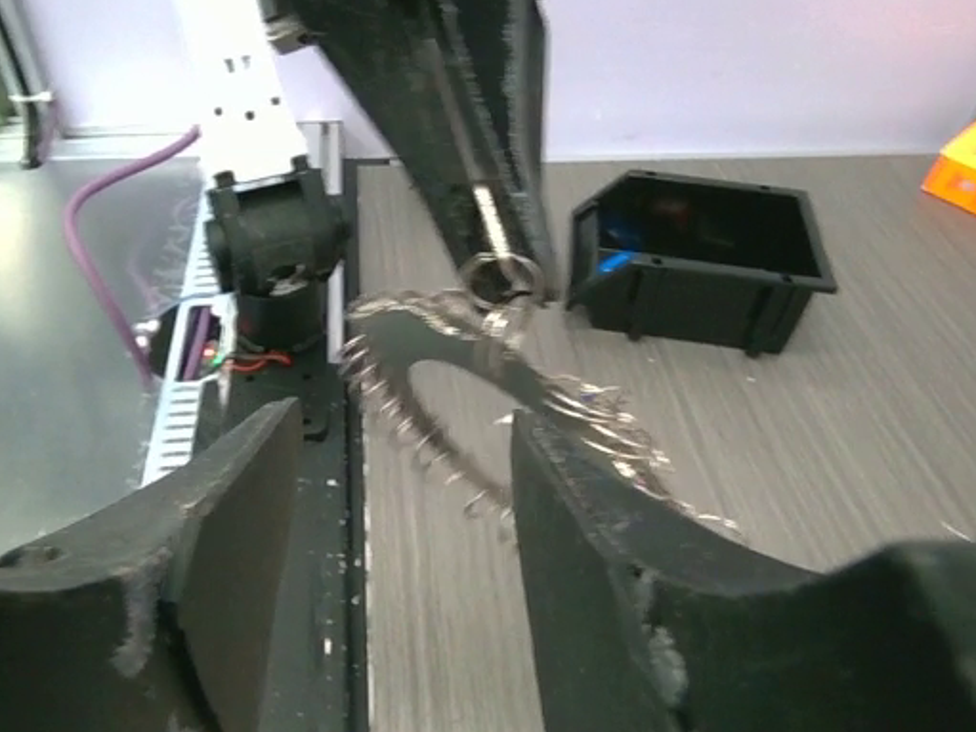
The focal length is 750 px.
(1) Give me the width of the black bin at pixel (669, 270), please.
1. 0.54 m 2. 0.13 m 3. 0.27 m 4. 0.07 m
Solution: 2.
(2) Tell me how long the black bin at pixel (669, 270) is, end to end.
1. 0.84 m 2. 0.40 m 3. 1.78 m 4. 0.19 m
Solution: 4.
